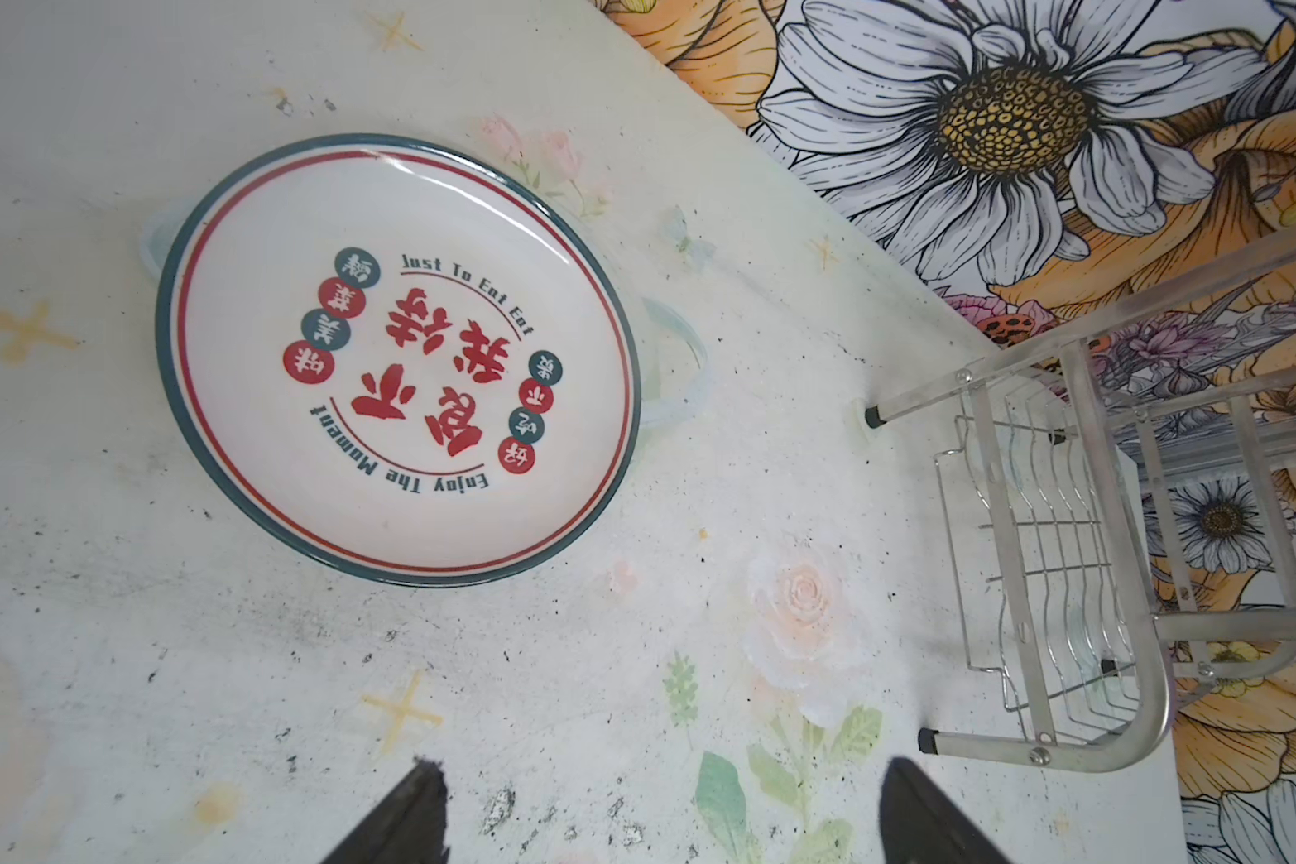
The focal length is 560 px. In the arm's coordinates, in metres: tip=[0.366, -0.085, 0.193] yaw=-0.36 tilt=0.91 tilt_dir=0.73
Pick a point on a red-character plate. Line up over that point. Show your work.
Red-character plate: at (386, 304)
Where the gripper would land: (442, 722)
Offset right in the image ≈ -0.047 m
Offset up in the image ≈ 0.174 m
Image right, in the arm's axes = (cos(yaw), sin(yaw)) = (cos(-0.36), sin(-0.36)) = (0.936, -0.352)
Image up, in the arm's axes = (-sin(yaw), cos(yaw)) = (0.352, 0.936)
Move = offset right * image right + offset up * image up = -0.047 * (0.936, -0.352) + 0.174 * (0.352, 0.936) = (0.017, 0.179) m
New position = tip + move = (0.366, -0.085) + (0.017, 0.179) = (0.383, 0.094) m
Length of the move = sqrt(0.017^2 + 0.179^2) = 0.180 m
Lined up before moving (within 0.02 m)? 0.180 >= 0.02, so no
